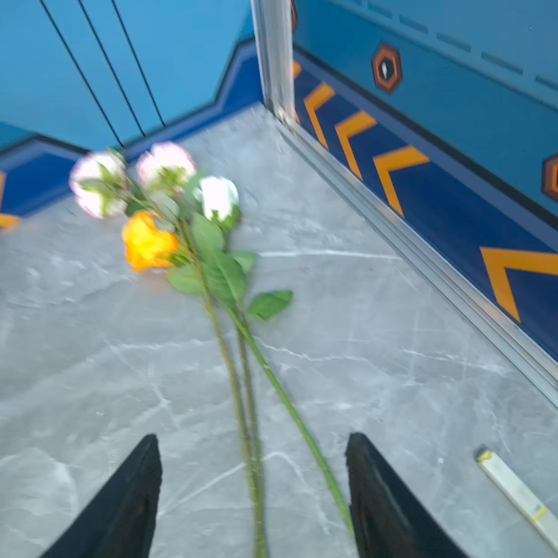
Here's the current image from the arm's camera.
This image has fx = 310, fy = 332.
How much approach distance remains between the fingertips and the stem located at column 237, row 320? (in centimeters) A rough figure will do.
Answer:
20
Do I correct left or right to get aligned with the stem located at column 237, row 320?
Answer:
left
